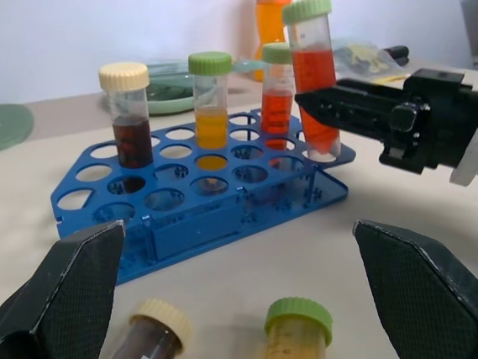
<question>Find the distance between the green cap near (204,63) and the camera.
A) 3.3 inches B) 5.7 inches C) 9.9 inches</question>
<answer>C)</answer>
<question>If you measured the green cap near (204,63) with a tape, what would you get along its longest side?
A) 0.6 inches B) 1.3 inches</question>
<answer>B)</answer>
